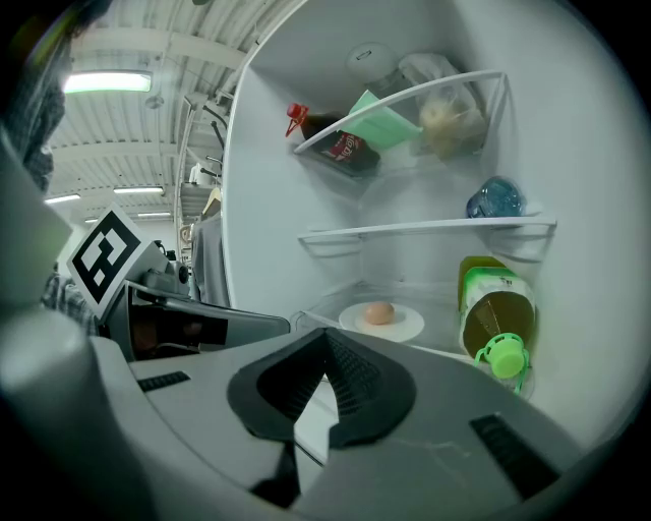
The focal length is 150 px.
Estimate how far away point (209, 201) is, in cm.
56.1
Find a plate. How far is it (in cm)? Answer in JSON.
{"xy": [404, 327], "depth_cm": 24.8}
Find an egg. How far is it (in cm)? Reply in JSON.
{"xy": [378, 313], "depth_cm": 25.6}
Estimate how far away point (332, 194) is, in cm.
41.0
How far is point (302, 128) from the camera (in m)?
0.259
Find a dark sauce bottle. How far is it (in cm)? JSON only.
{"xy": [335, 141], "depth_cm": 28.9}
